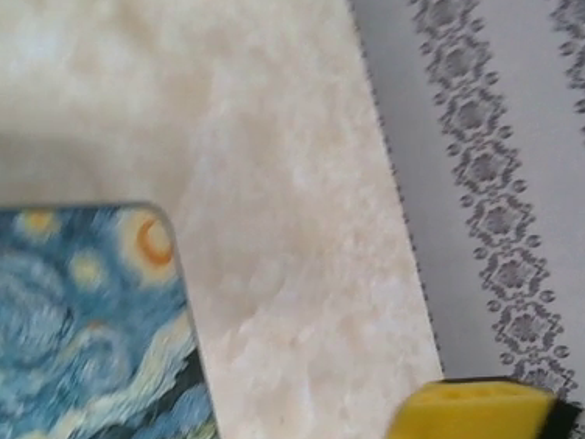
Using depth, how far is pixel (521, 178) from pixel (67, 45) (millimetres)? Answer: From pixel (521, 178) to pixel (67, 45) it is 496 millimetres.
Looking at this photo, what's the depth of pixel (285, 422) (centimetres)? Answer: The depth of pixel (285, 422) is 41.0 centimetres.
